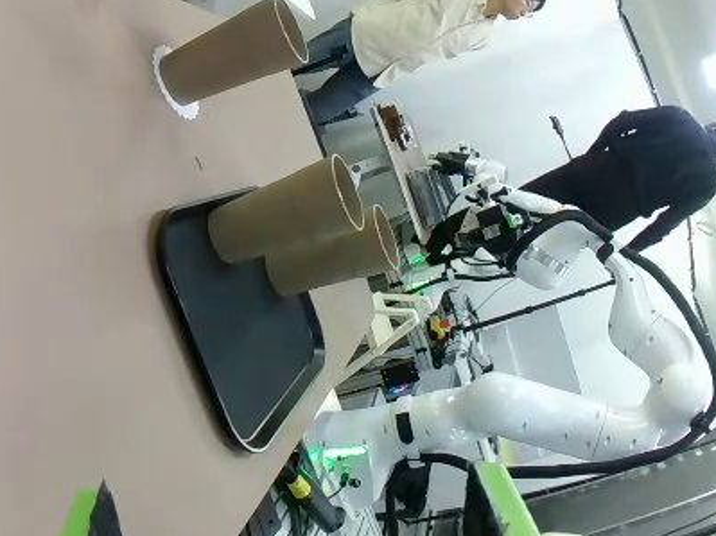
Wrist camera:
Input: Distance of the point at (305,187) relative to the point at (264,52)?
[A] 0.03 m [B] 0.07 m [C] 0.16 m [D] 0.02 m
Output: [C]
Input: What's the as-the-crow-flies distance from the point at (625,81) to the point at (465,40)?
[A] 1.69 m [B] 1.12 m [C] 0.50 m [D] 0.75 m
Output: [B]
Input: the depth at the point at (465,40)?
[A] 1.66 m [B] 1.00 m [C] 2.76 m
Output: [C]
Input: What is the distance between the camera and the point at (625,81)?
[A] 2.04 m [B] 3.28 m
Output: [B]
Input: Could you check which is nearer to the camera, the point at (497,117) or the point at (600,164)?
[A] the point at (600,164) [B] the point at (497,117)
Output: [A]
